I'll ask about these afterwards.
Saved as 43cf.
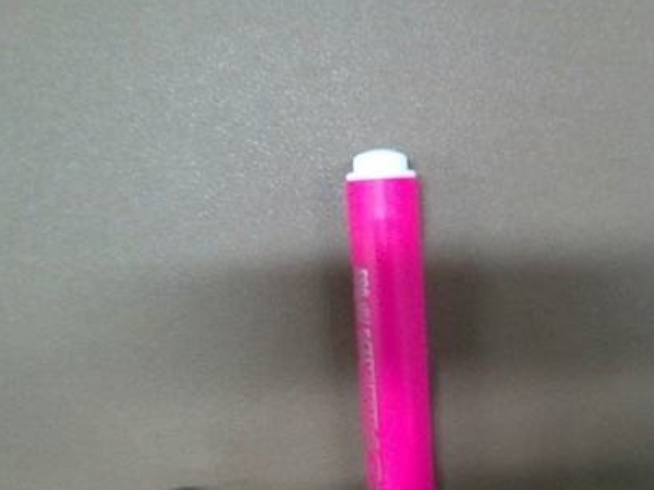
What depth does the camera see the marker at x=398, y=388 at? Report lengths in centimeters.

13.3

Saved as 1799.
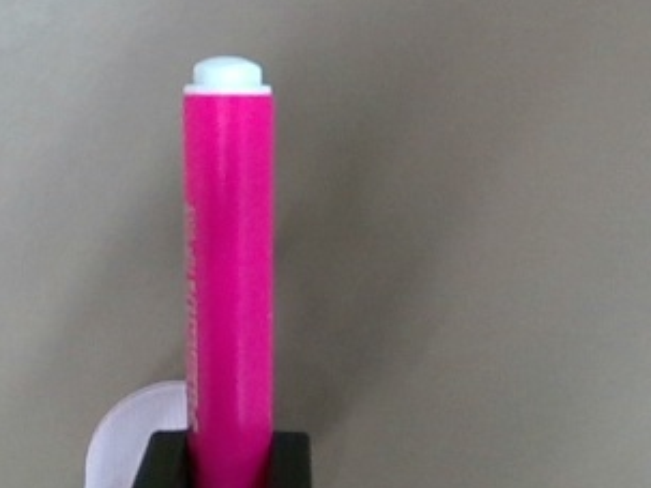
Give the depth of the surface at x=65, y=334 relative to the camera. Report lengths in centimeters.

35.6

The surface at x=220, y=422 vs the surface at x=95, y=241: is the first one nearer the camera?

yes

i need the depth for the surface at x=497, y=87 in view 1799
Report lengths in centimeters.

37.3

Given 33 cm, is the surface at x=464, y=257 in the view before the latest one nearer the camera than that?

yes

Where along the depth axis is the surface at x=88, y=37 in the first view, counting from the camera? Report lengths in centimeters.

14.8

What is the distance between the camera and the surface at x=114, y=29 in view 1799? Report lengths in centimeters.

33.0

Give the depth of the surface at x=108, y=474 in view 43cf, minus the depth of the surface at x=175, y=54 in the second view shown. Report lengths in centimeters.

-18.4

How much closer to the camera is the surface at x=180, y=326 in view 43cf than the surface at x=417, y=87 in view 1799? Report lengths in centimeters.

21.5

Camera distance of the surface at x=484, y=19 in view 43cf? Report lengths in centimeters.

13.8

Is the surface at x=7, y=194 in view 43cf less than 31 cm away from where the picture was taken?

yes

